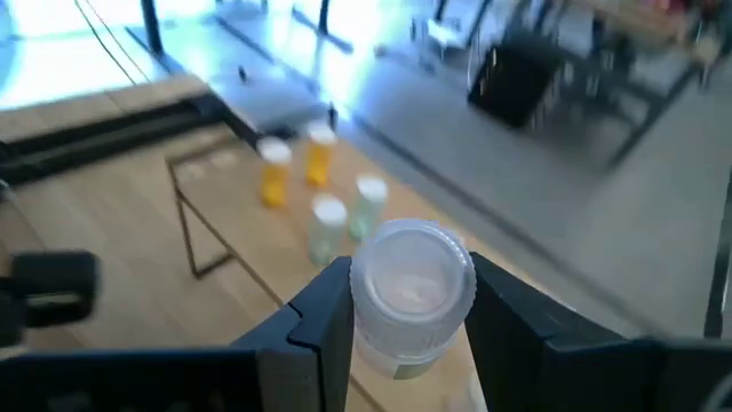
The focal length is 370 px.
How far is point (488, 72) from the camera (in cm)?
269.7
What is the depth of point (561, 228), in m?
2.07
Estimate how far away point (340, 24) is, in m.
3.39
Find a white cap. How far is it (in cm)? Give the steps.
Pixel: (276, 152)
Edges: (257, 147), (290, 153)
Size in the image = sqrt((290 - 257)^2 + (153 - 147)^2) = 34 px
True size: about 3.0 cm
Distance from the camera = focal length * true size / size in the image = 370 * 3.0 / 34 = 32.6 cm
